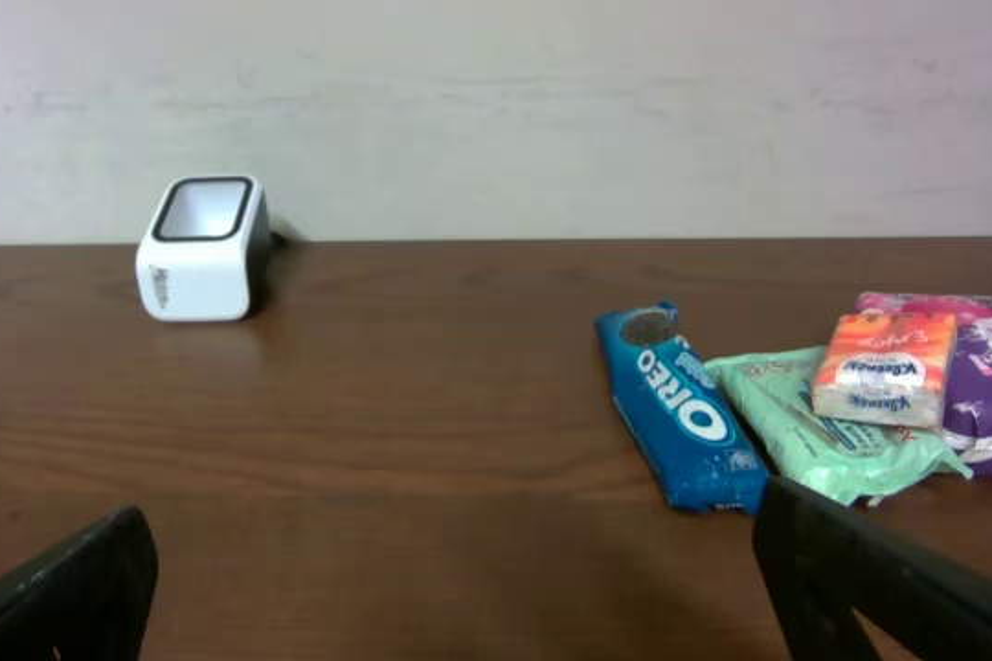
Q: Is the gripper going to be short of the pale green packet @ [853, 459] even after moving 30 cm in the direction it points?
A: no
Q: Would lining up on the pale green packet @ [853, 459] mean heading right?
A: yes
Q: Relative to my fingertips, how far to the side is the blue packet @ [710, 469]?
A: right 13.6 cm
Q: Would the hand remain short of the blue packet @ [710, 469] following a 30 cm forward move along its axis?
A: no
